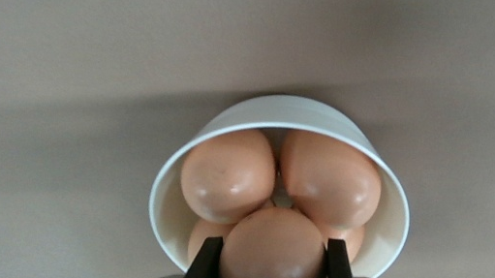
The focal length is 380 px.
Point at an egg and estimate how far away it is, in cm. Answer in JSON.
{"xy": [271, 265], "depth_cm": 13.1}
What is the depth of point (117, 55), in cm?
18.3
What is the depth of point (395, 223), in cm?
18.6
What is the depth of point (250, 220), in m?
0.149
